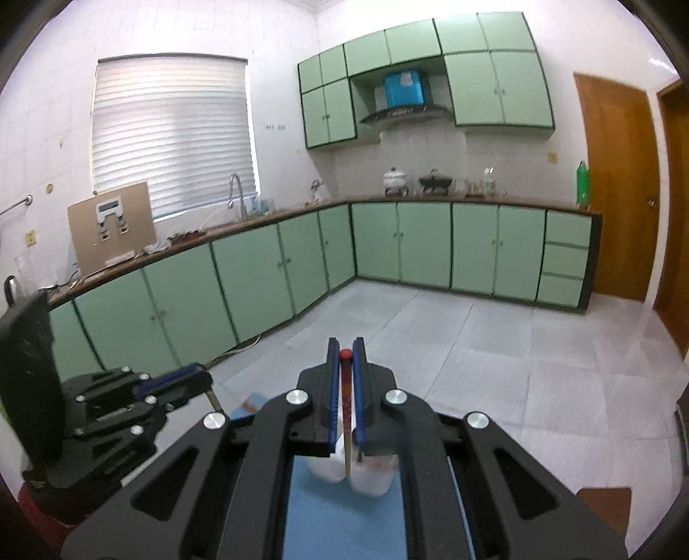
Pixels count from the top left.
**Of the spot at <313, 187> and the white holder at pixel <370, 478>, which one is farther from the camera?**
the spot at <313, 187>

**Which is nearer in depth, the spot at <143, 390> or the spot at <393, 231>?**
the spot at <143, 390>

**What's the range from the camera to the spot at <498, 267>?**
1.75 m

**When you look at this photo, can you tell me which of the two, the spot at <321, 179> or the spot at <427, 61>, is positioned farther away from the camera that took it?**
the spot at <321, 179>

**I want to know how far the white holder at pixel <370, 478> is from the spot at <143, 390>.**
0.31 m

